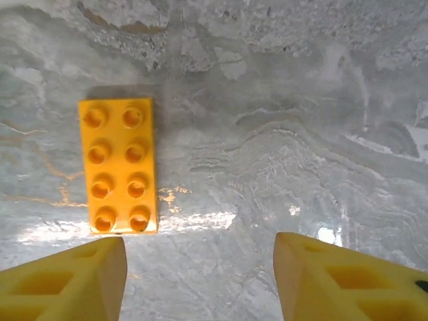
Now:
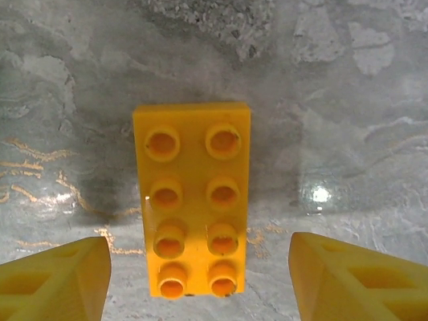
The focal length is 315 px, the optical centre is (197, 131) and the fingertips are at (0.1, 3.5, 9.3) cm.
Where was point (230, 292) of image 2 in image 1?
[144, 228]
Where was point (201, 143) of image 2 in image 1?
[119, 120]
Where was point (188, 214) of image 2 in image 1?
[113, 170]
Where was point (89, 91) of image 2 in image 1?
[55, 89]
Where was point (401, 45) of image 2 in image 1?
[249, 61]
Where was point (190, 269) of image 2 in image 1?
[117, 212]
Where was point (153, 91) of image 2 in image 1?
[94, 90]
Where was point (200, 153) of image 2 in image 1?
[118, 127]
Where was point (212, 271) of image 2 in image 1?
[131, 213]
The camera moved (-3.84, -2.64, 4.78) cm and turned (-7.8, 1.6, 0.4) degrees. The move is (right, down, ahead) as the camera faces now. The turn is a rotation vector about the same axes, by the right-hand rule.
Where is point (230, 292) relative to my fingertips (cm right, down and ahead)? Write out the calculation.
Match in image 1: (144, 228)
Lens distortion: small
Without the rotation = (144, 228) rotated by (7.8, -1.6, -0.4) degrees = (137, 183)
Disparity in y = 183 - 292 = -109 px
Pixels from centre = 183 - 131 = 52 px
Depth = (focal length × move down - pixels from centre × move ahead) / disparity = (315 × (-2.64) - 52 × 4.78) / (-109) = (-831.6 - 248.56) / (-109) = -1080.16 / (-109) = 9.9 cm
Right of the camera = (x - centre x) × depth / focal length = (230 - 197) × 9.9 / 315 = 1.0 cm
Down from the camera = (y - centre y) × depth / focal length = (292 - 131) × 9.9 / 315 = 5.1 cm
From the fingertips = (right, down, depth) - fingertips = (1.0, 5.1, 9.9) - (0.1, 3.5, 9.3) = (0.9, 1.6, 0.6) cm
Between the fingers? maybe
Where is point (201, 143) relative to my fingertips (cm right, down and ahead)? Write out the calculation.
Match in image 1: (119, 120)
Lens distortion: small
Without the rotation = (119, 120) rotated by (7.8, -1.6, -0.4) degrees = (108, 77)
Disparity in x = 108 - 201 = -93 px
Pixels from centre = 108 - 197 = -89 px
Depth = (focal length × move right - pixels from centre × move ahead) / disparity = (315 × (-3.84) - (-89) × 4.78) / (-93) = (-1209.6 - (-425.42)) / (-93) = -784.18 / (-93) = 8.4 cm
Right of the camera = (x - centre x) × depth / focal length = (201 - 197) × 8.4 / 315 = 0.1 cm
Down from the camera = (y - centre y) × depth / focal length = (143 - 131) × 8.4 / 315 = 0.3 cm
From the fingertips = (right, down, depth) - fingertips = (0.1, 0.3, 8.4) - (0.1, 3.5, 9.3) = (0.0, -3.2, -0.9) cm
Between the fingers? no
